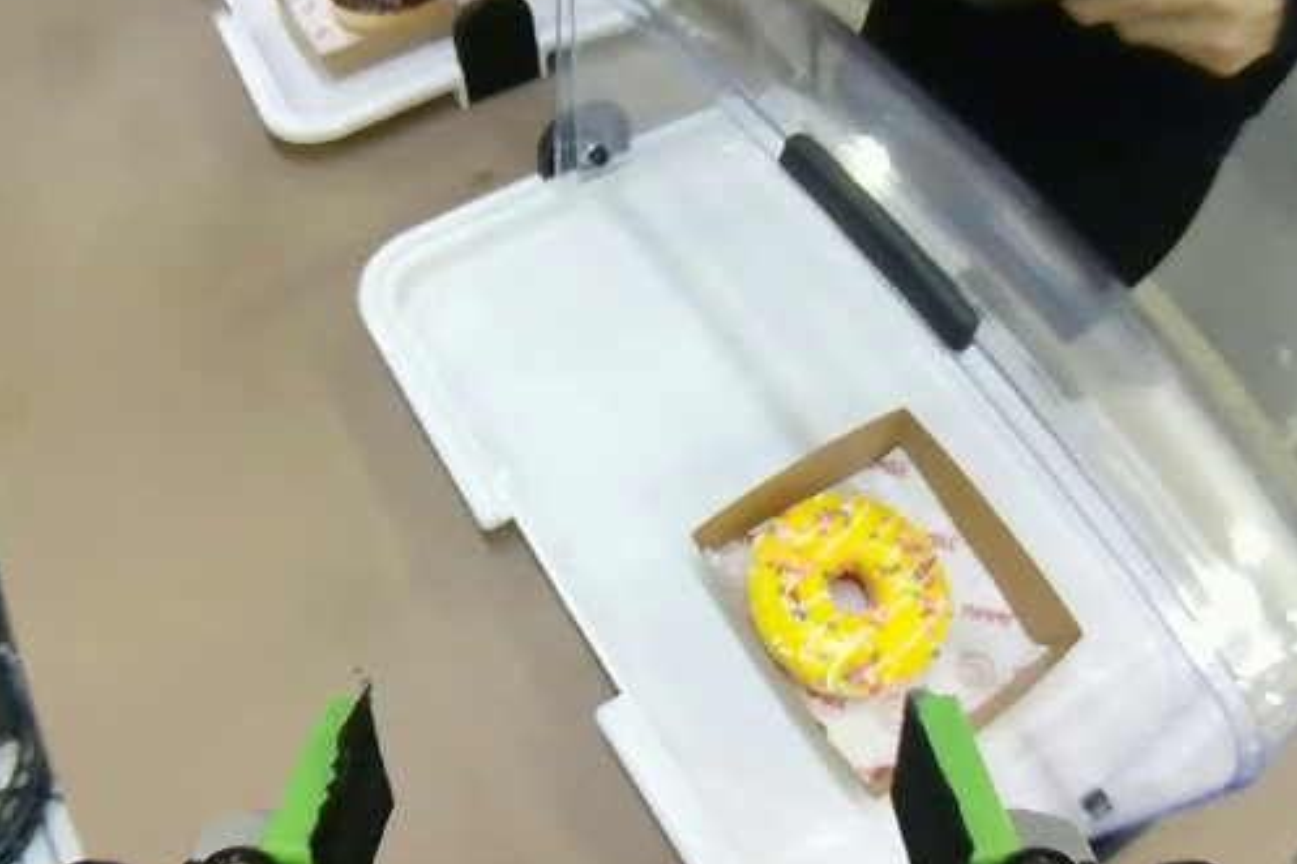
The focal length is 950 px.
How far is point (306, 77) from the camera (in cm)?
60.0
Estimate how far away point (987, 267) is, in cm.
29.8
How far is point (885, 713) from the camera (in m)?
0.40
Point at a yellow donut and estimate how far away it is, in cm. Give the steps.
Pixel: (831, 539)
Edges: (809, 498), (886, 684)
Apparent size = √((886 − 809)² + (684 − 498)²) = 201 px
Physical size ≈ 9.1 cm
Distance from the camera = focal length × physical size / apparent size = 950 × 9.1 / 201 = 43.0 cm
